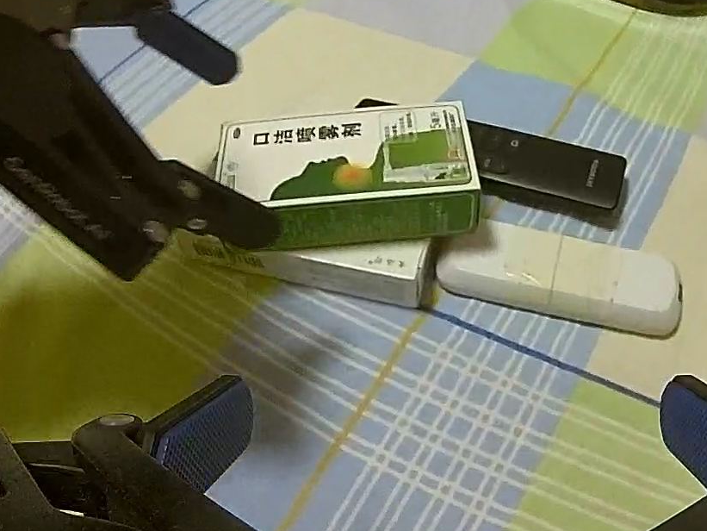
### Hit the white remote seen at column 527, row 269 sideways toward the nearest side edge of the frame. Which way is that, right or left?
right

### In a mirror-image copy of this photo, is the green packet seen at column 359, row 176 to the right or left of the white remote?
right

